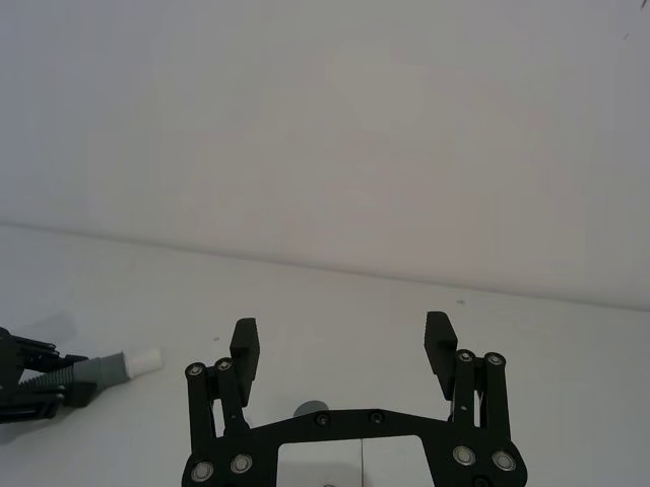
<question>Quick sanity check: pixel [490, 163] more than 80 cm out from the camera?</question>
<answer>No</answer>
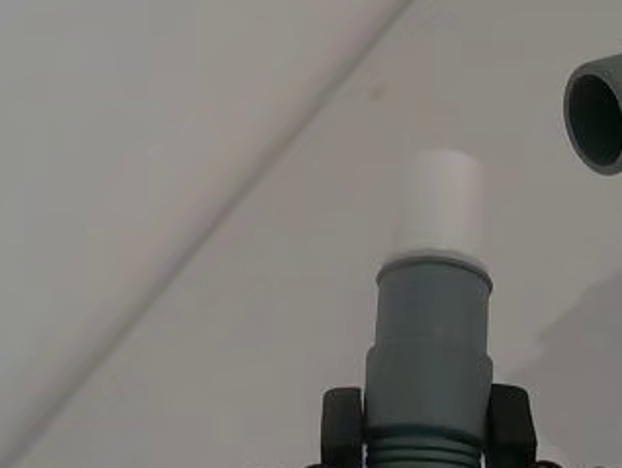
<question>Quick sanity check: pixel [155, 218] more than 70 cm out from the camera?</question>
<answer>No</answer>
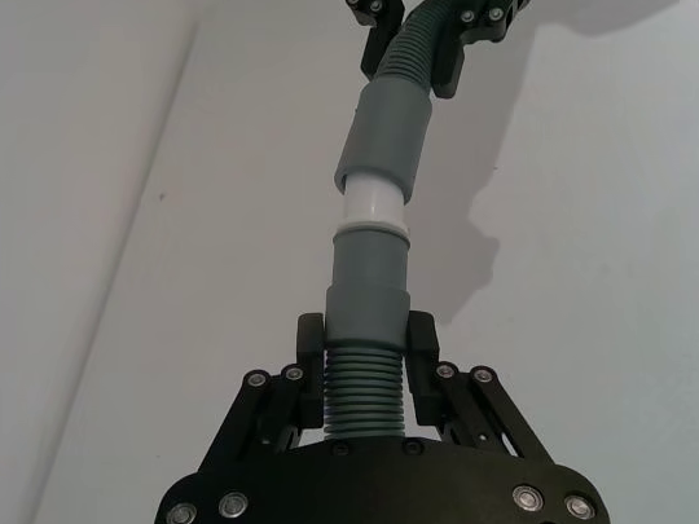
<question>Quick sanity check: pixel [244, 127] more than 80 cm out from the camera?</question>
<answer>No</answer>
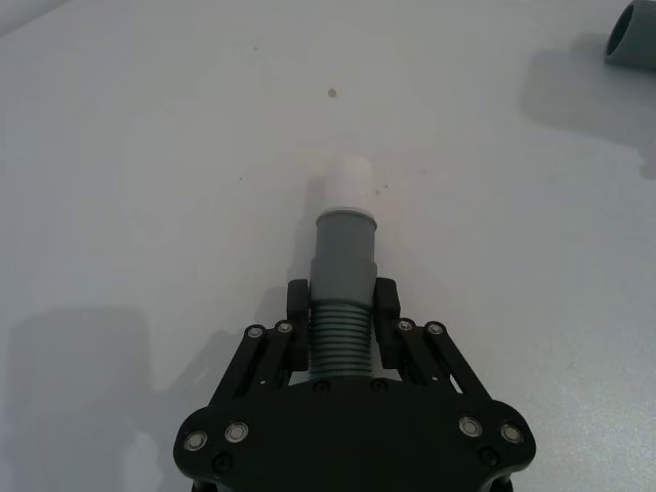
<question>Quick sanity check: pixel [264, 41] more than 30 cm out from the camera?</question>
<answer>No</answer>
